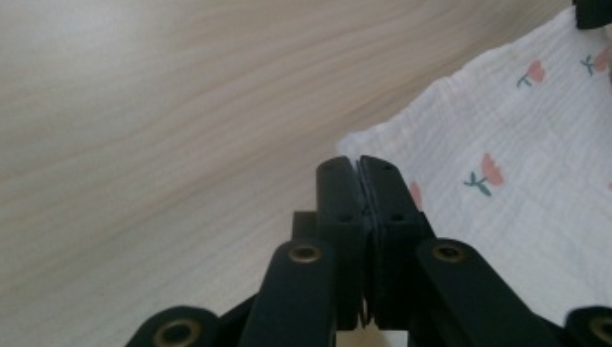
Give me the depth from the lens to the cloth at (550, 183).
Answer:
219 mm
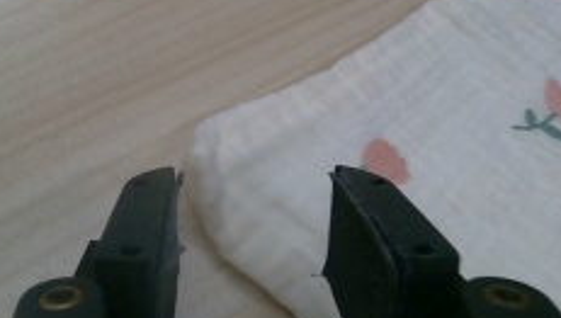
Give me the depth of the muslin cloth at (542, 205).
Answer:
168 mm
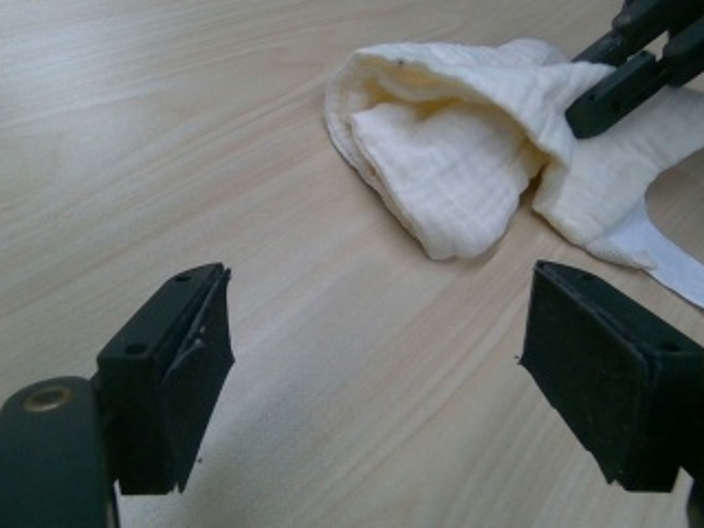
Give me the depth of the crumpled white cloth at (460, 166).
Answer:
207 mm
